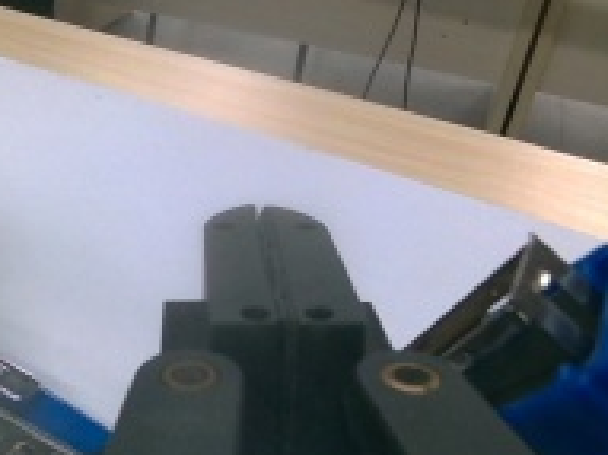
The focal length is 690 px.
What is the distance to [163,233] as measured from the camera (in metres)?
0.260

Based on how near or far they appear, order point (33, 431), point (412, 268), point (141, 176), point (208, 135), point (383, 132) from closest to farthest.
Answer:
point (33, 431) < point (412, 268) < point (141, 176) < point (208, 135) < point (383, 132)

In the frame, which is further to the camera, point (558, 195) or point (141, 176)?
point (558, 195)

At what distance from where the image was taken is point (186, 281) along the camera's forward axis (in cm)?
24.1

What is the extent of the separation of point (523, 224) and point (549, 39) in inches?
45.51

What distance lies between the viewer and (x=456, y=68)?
4.631 ft

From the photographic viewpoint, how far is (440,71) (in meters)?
1.425

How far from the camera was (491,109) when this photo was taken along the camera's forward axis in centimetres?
143.1

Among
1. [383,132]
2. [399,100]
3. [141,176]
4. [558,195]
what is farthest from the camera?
[399,100]

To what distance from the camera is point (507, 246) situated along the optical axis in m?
0.280

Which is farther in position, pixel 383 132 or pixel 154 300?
pixel 383 132

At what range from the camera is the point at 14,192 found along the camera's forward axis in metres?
0.269

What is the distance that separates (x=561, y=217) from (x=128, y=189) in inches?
7.84

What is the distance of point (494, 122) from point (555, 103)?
0.128 meters

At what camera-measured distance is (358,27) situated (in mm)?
1408

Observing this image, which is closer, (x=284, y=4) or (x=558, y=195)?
(x=558, y=195)

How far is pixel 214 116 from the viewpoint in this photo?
381 millimetres

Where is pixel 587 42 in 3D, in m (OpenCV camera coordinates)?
(0.499, -0.331, 1.323)

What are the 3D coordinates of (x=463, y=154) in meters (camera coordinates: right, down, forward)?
(0.081, -0.038, 0.375)

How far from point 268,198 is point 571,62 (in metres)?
1.209

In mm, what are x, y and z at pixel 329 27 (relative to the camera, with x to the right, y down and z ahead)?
(47, -407, 1425)

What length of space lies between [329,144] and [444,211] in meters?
0.095

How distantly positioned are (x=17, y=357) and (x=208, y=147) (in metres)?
0.141
